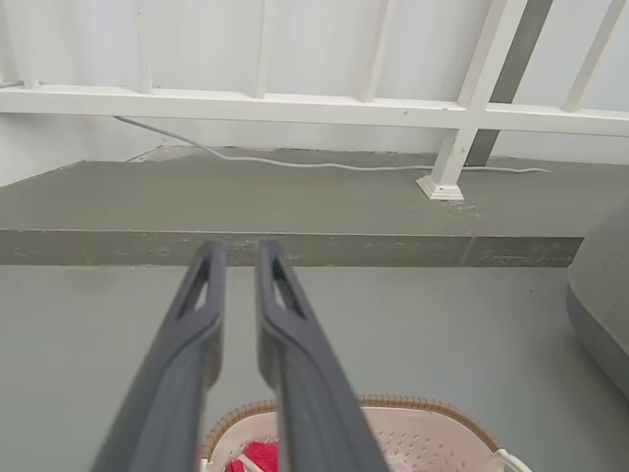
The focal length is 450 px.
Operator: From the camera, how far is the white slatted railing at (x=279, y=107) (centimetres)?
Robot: 75.1 cm
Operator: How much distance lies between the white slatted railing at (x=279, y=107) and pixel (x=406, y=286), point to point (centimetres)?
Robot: 37.3 cm
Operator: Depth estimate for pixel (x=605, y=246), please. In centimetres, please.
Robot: 66.2 cm
